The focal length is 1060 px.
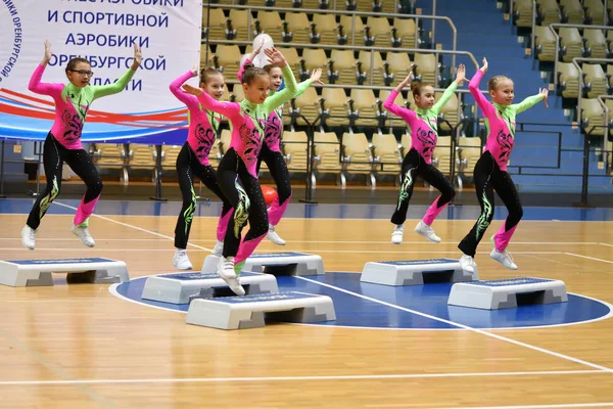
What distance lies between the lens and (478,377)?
5.91 meters

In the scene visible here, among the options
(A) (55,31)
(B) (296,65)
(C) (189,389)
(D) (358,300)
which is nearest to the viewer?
(C) (189,389)

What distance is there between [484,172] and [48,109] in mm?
8202

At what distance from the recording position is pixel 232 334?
6.99m

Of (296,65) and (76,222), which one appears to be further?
(296,65)

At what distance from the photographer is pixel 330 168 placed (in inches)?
779

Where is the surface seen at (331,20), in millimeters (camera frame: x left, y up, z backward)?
(-507, 3718, -21516)

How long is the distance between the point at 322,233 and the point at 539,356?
730cm

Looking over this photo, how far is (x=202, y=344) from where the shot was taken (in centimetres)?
662

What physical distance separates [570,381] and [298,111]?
14.5 metres

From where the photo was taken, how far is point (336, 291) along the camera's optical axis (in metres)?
9.09

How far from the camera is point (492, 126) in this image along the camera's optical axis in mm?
9719

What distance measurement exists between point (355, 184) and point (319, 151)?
1.67 metres

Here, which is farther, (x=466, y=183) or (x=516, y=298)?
(x=466, y=183)

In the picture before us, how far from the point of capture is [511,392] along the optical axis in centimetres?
556

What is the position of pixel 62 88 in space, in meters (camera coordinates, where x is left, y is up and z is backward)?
(2.23, 1.06, -9.71)

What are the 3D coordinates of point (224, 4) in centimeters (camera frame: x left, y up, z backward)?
(164, 398, -2114)

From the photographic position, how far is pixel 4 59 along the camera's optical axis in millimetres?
15414

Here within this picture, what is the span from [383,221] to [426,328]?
8.18 metres

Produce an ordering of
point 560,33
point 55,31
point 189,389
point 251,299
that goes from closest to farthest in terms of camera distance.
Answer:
point 189,389 → point 251,299 → point 55,31 → point 560,33

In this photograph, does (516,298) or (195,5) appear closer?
(516,298)

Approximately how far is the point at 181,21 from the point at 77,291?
834 centimetres

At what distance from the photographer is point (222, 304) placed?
722 centimetres
